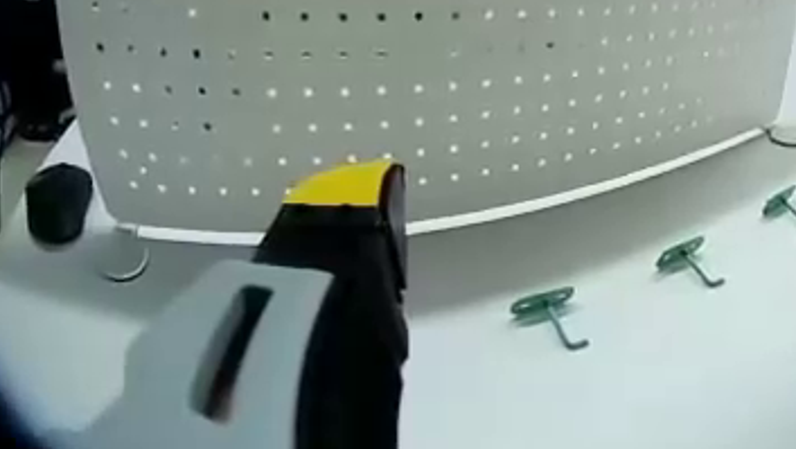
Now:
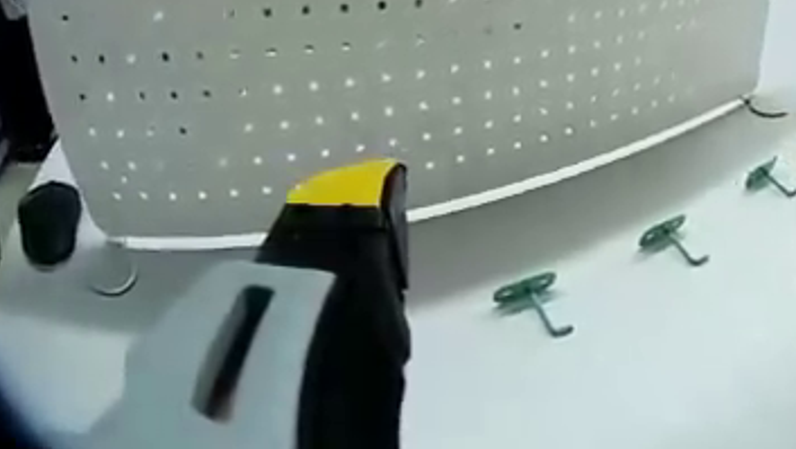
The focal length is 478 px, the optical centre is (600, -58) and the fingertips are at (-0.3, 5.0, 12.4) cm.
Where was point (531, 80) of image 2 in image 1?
[560, 98]
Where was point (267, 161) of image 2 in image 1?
[291, 162]
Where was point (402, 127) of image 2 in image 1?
[431, 138]
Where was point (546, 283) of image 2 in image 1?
[564, 297]
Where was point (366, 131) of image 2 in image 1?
[394, 140]
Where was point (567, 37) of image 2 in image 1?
[597, 58]
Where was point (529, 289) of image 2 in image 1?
[547, 302]
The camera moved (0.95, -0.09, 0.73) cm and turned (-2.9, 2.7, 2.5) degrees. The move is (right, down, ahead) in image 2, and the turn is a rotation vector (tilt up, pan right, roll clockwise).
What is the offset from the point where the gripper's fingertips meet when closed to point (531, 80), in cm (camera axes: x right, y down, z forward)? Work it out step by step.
Match in image 1: (560, 98)
Lens distortion: too large to triangulate
Depth by eye ≈ 36.5 cm
Right of the camera ≈ -5.5 cm
Down from the camera ≈ 10.9 cm
From the fingertips = (right, down, depth) - fingertips = (-5.5, 10.9, 36.5) - (-0.3, 5.0, 12.4) = (-5.2, 5.9, 24.1) cm
Between the fingers? no
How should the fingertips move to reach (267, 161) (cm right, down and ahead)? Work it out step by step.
Match in image 1: (291, 162)
Lens distortion: too large to triangulate
Depth by eye ≈ 23.9 cm
Right of the camera ≈ -22.5 cm
Down from the camera ≈ 14.7 cm
From the fingertips = (right, down, depth) - fingertips = (-22.5, 14.7, 23.9) - (-0.3, 5.0, 12.4) = (-22.2, 9.7, 11.5) cm
Between the fingers? no
